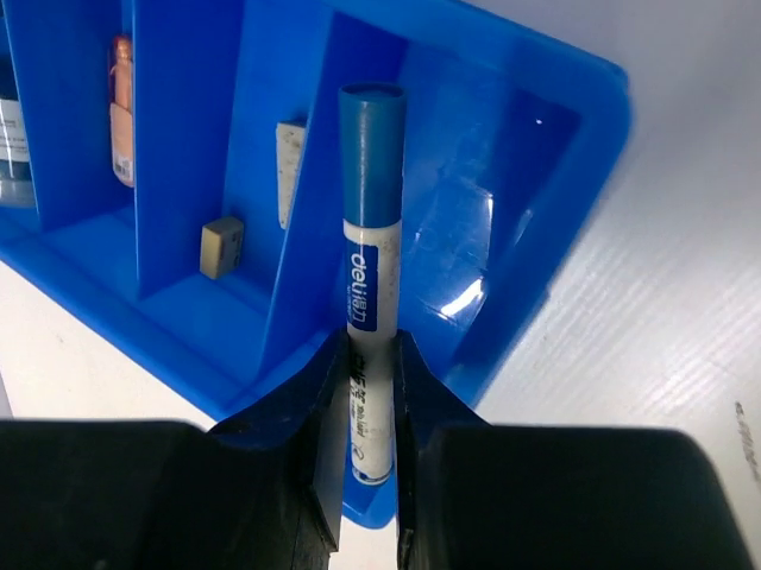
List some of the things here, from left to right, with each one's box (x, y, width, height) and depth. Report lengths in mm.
blue plastic tray: [0, 0, 630, 418]; 284 mm
small orange bottle: [109, 36, 25, 152]; 263 mm
small beige block: [200, 216, 44, 63]; 261 mm
white eraser: [276, 122, 30, 107]; 217 mm

